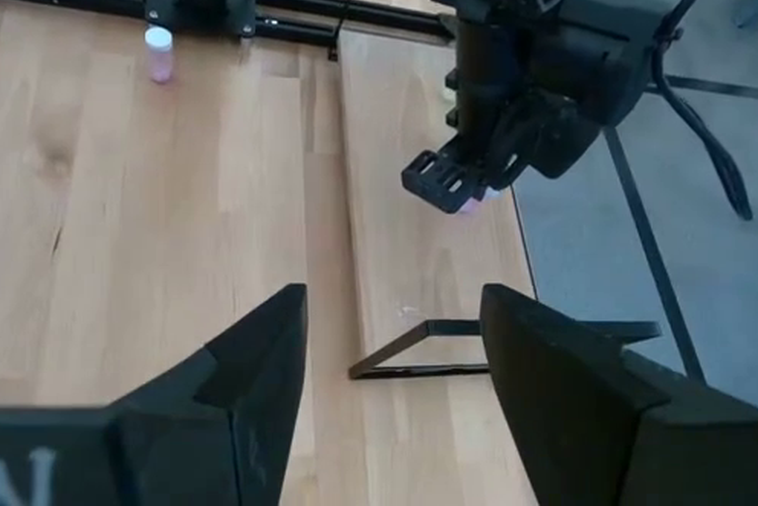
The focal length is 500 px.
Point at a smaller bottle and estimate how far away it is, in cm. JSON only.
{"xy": [159, 40], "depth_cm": 50.6}
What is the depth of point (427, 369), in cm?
48.7
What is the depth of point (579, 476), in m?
0.068
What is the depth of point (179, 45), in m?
0.585
